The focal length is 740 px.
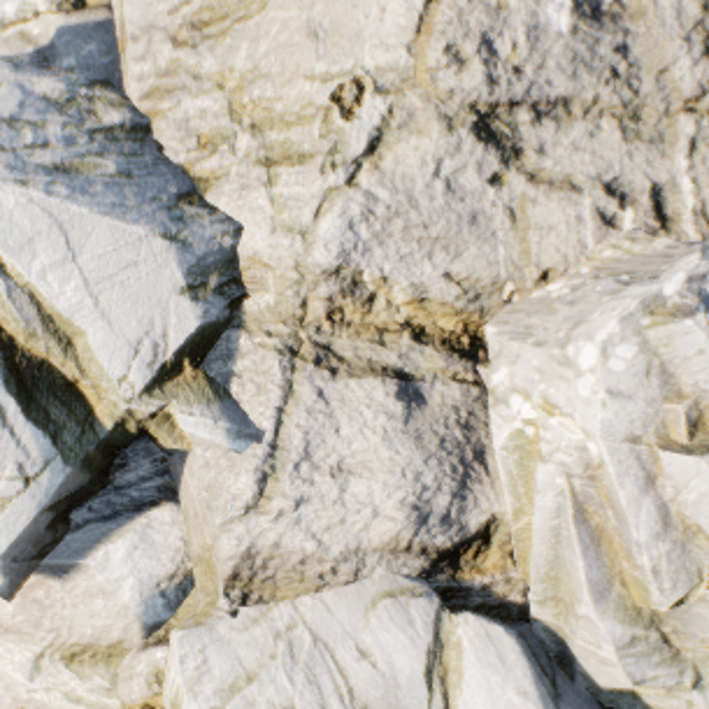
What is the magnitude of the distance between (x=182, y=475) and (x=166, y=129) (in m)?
4.02

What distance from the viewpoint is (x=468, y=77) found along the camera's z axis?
838 centimetres

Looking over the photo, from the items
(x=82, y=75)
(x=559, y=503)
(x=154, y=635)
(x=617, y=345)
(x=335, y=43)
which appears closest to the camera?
(x=617, y=345)

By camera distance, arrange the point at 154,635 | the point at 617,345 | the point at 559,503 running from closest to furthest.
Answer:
the point at 617,345, the point at 559,503, the point at 154,635

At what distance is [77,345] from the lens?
777 cm

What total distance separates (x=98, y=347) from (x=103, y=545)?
90.0 inches

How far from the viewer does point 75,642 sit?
781 centimetres

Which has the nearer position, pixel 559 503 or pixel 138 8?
pixel 559 503

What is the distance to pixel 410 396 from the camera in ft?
26.3

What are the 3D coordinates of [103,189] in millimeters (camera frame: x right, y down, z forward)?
(-2714, -1711, 7929)

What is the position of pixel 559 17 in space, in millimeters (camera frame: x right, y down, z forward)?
(1928, -3267, 8504)

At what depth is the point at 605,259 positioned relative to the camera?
8.16 meters

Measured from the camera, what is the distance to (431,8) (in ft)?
27.5

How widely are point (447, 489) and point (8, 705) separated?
5.63 metres

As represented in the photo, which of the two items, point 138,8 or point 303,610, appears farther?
point 138,8

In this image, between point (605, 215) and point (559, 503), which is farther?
point (605, 215)

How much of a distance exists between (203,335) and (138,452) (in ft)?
5.33

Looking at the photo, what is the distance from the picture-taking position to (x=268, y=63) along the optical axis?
8.63 m

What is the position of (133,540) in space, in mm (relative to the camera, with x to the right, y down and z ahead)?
(-2547, 2142, 8023)

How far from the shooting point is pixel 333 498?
775 centimetres

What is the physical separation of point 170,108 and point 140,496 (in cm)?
450

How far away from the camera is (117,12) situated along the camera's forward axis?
9543mm

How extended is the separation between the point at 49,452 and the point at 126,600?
76.4 inches
